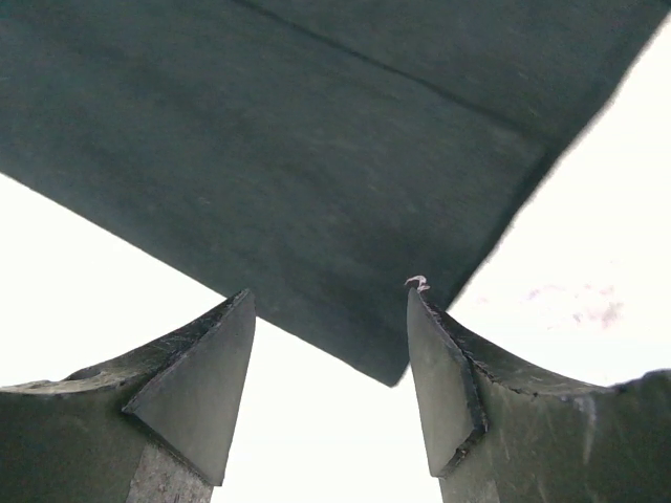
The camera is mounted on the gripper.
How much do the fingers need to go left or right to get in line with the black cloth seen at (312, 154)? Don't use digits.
left: nine millimetres
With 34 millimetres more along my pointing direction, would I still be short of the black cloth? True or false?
true
